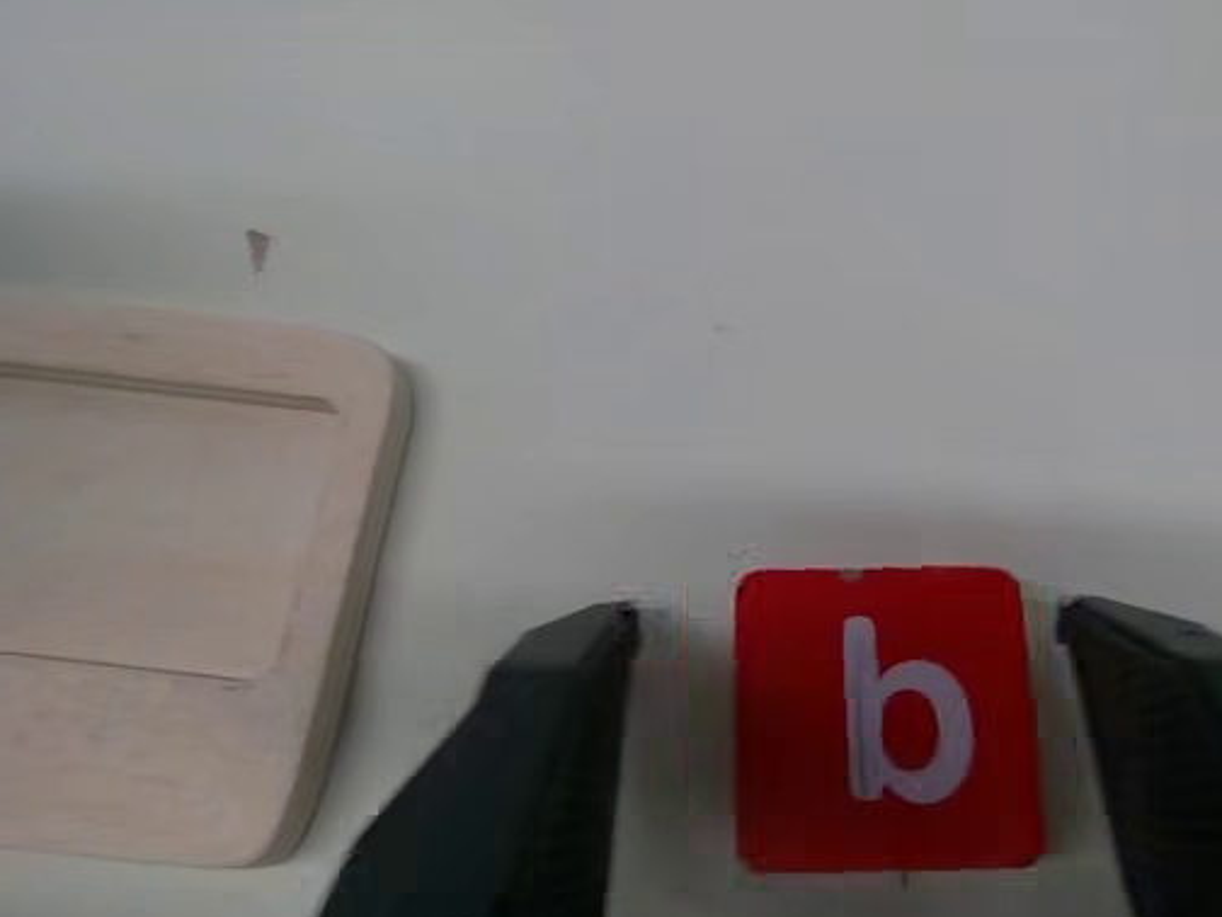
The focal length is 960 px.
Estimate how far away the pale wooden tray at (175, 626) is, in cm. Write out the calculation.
Physical span ≈ 6.2 cm
Edges: (153, 861), (206, 315)
Apparent span = √((206 − 153)² + (861 − 315)²) = 549 px
Distance from the camera = focal length × physical span / apparent span = 960 × 6.2 / 549 = 10.8 cm
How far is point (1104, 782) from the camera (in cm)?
9.7
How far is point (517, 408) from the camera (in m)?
0.117
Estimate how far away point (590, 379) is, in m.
0.118
